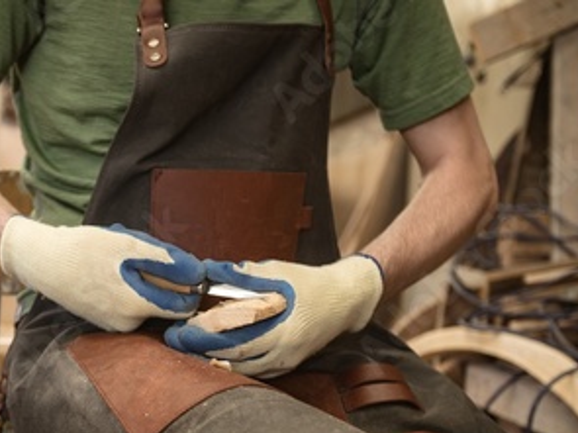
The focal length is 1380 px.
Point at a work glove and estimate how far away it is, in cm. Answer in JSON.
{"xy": [290, 326], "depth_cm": 132.0}
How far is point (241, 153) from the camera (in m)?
1.449
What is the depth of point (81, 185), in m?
1.502
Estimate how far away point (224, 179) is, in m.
1.434
